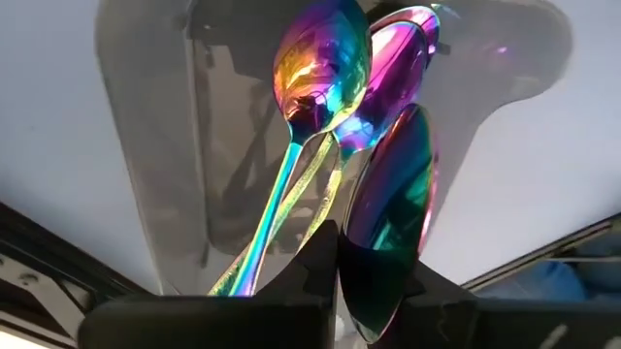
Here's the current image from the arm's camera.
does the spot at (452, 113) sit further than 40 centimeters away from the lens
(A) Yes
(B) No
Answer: (B)
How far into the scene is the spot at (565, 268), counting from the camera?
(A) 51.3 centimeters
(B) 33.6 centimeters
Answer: (B)
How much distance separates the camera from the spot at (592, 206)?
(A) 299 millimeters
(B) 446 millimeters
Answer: (A)
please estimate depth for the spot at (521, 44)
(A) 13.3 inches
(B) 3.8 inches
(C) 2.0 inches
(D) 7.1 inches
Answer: (D)
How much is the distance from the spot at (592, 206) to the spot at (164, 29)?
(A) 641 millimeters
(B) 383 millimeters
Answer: (B)
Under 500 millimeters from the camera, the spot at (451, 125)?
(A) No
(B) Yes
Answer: (B)
